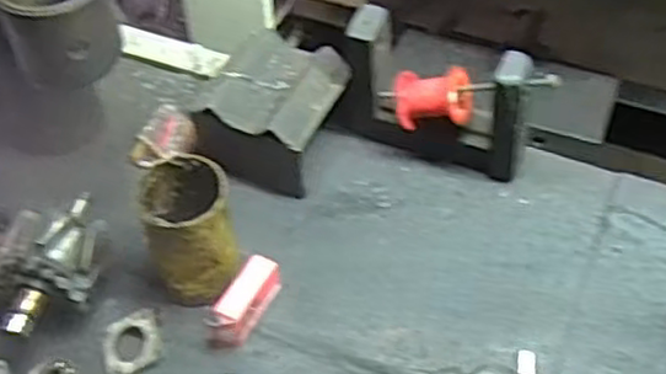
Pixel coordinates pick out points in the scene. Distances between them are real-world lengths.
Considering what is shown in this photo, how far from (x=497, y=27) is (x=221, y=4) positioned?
0.526 meters

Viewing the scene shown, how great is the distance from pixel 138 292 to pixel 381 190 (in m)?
0.247

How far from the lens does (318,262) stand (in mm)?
745

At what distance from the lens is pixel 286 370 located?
0.683 m

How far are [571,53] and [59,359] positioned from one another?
197.7 cm

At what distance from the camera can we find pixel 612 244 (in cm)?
75.7

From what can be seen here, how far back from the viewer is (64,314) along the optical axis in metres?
0.717

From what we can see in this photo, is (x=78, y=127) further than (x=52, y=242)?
Yes

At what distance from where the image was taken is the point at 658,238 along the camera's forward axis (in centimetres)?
75.7

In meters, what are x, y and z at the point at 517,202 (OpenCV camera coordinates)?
(0.174, 0.014, 0.785)

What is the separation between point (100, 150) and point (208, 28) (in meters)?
0.289

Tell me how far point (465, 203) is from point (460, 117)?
8.6 centimetres

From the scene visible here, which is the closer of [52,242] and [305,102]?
[52,242]

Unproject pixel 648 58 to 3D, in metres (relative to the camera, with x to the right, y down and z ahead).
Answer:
(0.877, -0.358, 2.332)

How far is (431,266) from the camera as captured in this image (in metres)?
0.742

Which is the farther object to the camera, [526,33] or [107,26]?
[526,33]

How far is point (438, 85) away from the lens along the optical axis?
0.746 metres

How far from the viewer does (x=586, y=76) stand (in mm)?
1111

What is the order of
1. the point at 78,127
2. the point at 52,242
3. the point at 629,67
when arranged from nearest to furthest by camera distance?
the point at 52,242
the point at 78,127
the point at 629,67

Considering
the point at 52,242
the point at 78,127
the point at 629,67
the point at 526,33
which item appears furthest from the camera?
the point at 629,67

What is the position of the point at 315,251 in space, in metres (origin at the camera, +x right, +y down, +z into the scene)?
(-0.016, 0.058, 0.753)

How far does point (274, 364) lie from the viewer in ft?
2.258

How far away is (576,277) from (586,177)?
0.115m
